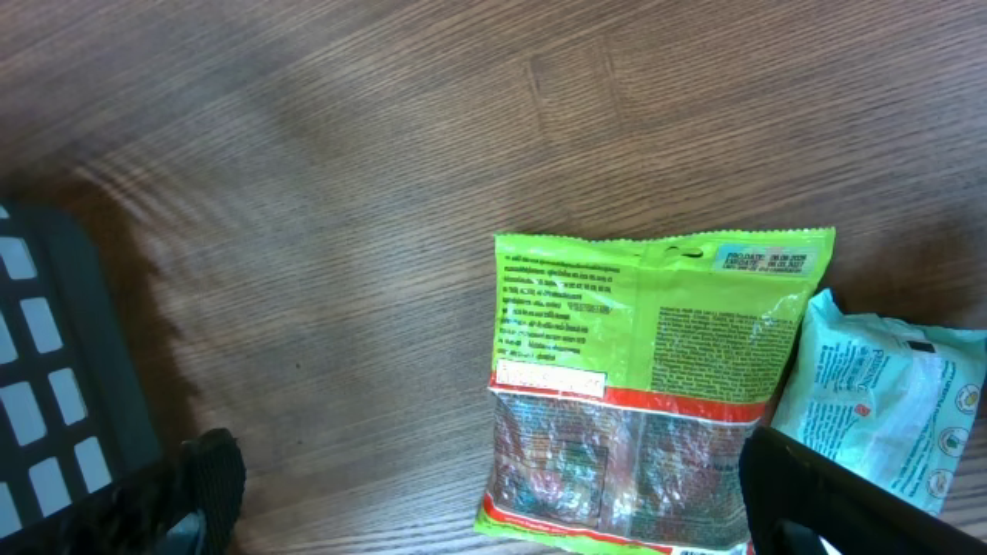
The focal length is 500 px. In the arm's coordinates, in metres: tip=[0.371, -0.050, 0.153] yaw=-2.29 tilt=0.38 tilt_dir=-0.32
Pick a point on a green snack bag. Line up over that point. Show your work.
Green snack bag: pixel (650, 324)
Going straight down, the gripper lands at: (539, 323)
Gap right in the image ≈ 0.049 m
Gap up in the image ≈ 0.002 m
Image right, in the arm's axes = (cos(yaw), sin(yaw)) = (cos(-2.29), sin(-2.29)) = (-0.659, -0.752)
Image up, in the arm's axes = (-sin(yaw), cos(yaw)) = (0.752, -0.659)
Move = gap right × image right + gap up × image up = 0.049 × (-0.659, -0.752) + 0.002 × (0.752, -0.659) = (-0.031, -0.038) m
Goal = tip + move = (0.371, -0.050) + (-0.031, -0.038) = (0.340, -0.088) m
Distance to move = √((-0.031)² + (-0.038)²) = 0.049 m
Lined up before moving (within 0.02 m)? 0.049 ≥ 0.02, so no
